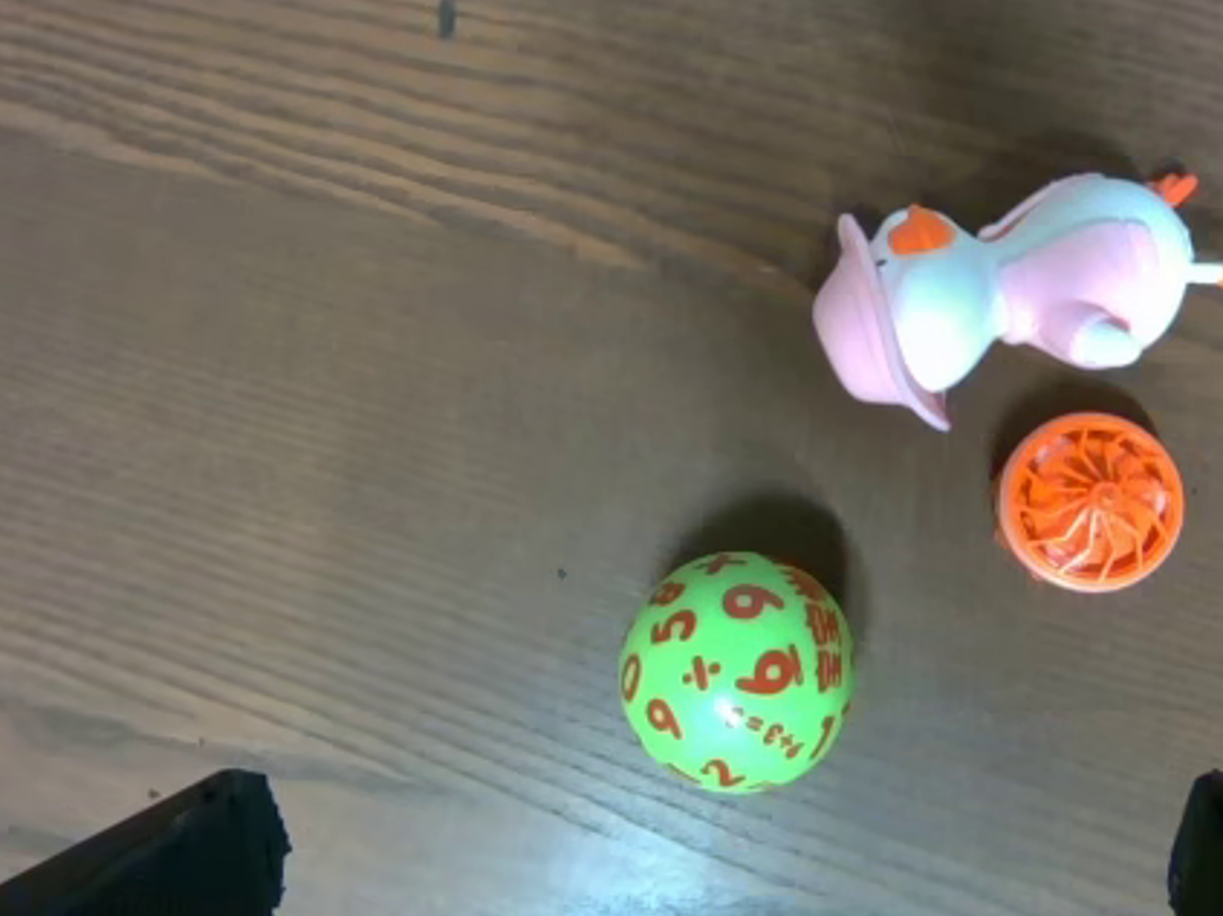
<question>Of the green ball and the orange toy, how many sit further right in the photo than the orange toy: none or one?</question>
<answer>none</answer>
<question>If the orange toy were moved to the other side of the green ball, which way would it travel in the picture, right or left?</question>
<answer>left</answer>
